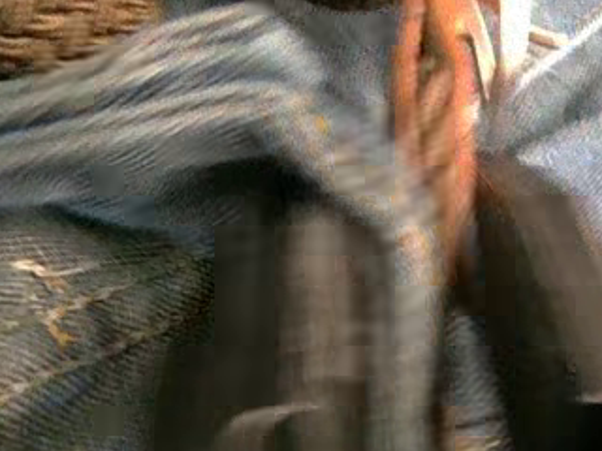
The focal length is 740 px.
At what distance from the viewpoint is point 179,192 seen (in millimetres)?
85

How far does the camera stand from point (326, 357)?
0.061 m

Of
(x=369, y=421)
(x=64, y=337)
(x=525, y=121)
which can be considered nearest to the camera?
(x=369, y=421)

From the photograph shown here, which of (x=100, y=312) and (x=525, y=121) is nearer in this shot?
(x=100, y=312)

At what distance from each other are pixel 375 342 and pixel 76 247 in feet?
0.137

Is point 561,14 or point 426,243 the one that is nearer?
point 426,243

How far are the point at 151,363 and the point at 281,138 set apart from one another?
1.26 inches

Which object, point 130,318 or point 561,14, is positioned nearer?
point 130,318

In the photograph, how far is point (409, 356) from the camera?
0.068 m

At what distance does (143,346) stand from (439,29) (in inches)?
2.00

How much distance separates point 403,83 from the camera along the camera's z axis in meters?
0.083

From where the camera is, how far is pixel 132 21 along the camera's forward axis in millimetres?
97

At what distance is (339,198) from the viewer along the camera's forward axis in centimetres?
7.2

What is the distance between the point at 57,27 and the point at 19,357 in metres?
0.039

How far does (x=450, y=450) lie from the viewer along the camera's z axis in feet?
0.228

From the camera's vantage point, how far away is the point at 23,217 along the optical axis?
0.294 feet

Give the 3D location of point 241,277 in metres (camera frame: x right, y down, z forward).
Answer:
(-0.005, 0.005, 0.070)

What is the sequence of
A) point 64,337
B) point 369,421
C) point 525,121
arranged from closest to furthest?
1. point 369,421
2. point 64,337
3. point 525,121

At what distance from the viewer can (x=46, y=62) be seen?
0.299 feet

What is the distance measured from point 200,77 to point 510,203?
0.116ft

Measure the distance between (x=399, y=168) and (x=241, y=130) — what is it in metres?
0.017

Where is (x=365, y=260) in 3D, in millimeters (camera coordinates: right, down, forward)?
(6, 3, 70)

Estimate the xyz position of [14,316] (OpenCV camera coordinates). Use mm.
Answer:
(-32, 10, 84)
